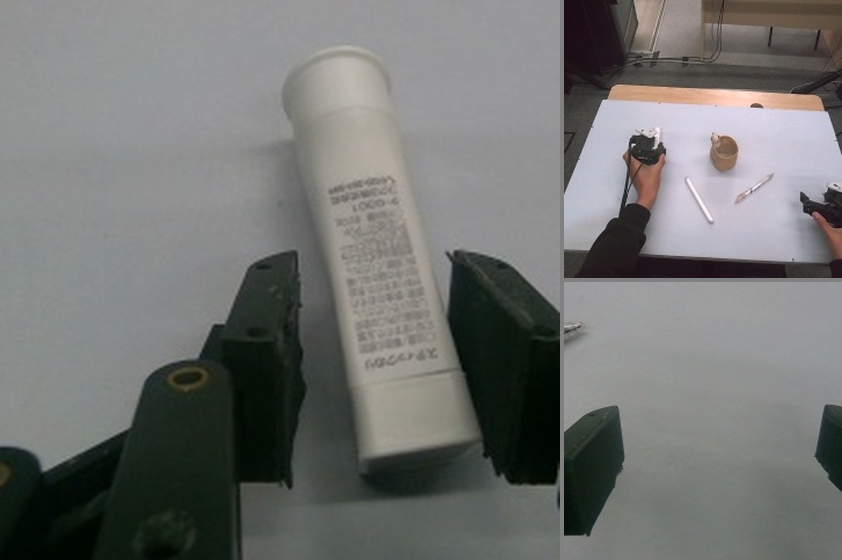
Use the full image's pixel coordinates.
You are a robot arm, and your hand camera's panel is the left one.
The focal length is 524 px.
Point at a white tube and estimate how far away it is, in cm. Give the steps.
Location: (378, 277)
Endpoints: (327, 266), (426, 245)
Span in pixels = √((426 − 327)² + (266 − 245)²) = 101 px
Physical span ≈ 1.8 cm
Distance from the camera = focal length × physical span / span in pixels = 524 × 1.8 / 101 = 9.3 cm
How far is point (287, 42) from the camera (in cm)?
16.4
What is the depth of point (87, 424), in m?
0.103
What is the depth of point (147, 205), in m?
0.131
